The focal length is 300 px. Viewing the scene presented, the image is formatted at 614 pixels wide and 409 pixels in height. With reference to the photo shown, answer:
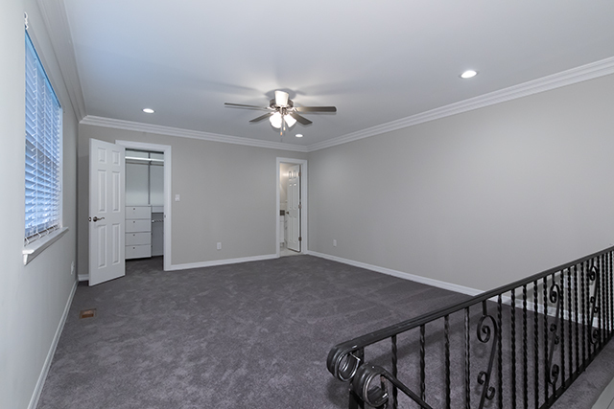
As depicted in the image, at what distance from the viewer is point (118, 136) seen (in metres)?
4.73

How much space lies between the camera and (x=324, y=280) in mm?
4492

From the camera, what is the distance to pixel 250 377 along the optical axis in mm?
2002

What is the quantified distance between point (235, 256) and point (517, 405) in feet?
15.8

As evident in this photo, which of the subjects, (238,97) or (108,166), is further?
(108,166)

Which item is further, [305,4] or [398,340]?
[398,340]

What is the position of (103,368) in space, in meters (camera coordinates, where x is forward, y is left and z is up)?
(2.11, 1.45, -1.17)

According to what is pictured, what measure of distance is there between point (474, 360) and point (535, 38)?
254 cm

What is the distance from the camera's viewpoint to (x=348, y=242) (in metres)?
5.60

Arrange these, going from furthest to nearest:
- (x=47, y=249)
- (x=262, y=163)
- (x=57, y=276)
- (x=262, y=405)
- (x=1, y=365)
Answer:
1. (x=262, y=163)
2. (x=57, y=276)
3. (x=47, y=249)
4. (x=262, y=405)
5. (x=1, y=365)

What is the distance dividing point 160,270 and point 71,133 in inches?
99.4

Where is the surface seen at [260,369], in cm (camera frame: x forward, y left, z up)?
(210, 33, -117)

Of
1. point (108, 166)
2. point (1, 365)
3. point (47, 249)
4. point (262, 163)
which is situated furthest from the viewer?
point (262, 163)

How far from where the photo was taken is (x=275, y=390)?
1.88 meters

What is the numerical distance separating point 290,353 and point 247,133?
4.06 m

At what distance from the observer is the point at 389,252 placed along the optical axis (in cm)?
481

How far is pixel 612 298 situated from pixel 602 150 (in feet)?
4.52

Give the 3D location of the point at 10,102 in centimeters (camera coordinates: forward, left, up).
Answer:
(132, 132, 46)

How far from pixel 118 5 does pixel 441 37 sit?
2328mm

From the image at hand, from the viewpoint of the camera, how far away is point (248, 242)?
5922 millimetres

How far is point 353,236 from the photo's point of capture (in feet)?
18.0

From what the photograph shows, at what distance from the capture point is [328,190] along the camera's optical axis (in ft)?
20.0

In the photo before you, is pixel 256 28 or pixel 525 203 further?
pixel 525 203
